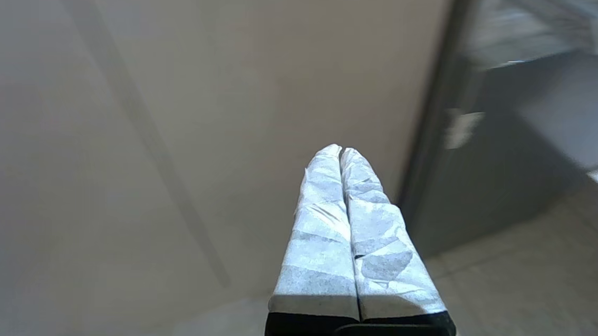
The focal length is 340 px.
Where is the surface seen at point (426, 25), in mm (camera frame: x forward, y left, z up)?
(584, -218, 243)

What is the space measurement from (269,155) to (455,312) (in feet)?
2.683

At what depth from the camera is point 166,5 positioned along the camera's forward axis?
0.454 m

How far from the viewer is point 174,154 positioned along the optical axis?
0.645m

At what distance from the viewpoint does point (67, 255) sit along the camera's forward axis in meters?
0.781

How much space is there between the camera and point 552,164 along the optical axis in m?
0.922

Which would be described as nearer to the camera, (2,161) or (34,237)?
(2,161)

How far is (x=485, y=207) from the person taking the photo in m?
0.997

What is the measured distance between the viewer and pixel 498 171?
85.6cm

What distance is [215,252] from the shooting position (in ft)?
3.060

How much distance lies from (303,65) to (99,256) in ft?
2.137

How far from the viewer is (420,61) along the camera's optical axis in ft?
2.098

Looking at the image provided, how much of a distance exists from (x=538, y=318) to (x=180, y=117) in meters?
1.182

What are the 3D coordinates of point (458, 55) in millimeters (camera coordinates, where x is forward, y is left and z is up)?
(628, -294, 207)

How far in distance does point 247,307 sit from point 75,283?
50.9cm

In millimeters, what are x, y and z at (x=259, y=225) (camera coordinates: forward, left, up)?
(892, 100, -148)

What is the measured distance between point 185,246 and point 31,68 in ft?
1.737

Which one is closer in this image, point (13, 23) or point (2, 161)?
point (13, 23)

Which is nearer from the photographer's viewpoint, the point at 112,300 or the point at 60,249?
the point at 60,249

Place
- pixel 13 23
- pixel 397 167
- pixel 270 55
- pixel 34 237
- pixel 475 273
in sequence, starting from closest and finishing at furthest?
1. pixel 13 23
2. pixel 270 55
3. pixel 34 237
4. pixel 397 167
5. pixel 475 273

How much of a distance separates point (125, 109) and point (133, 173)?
0.149 meters

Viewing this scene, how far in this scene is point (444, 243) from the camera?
44.04 inches

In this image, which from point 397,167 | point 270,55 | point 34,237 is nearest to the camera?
point 270,55
